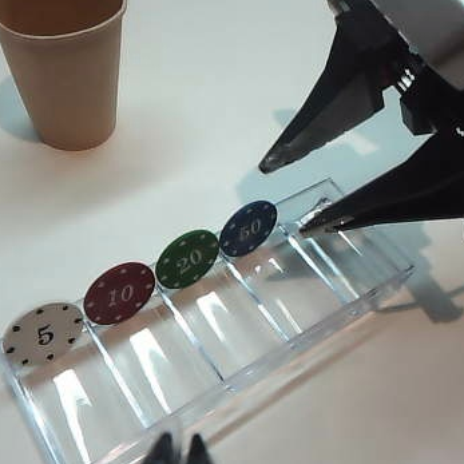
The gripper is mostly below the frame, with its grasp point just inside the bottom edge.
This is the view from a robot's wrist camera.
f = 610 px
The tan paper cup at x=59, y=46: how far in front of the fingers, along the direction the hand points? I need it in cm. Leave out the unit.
24.9
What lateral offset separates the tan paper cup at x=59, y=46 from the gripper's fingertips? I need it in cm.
left 8.4
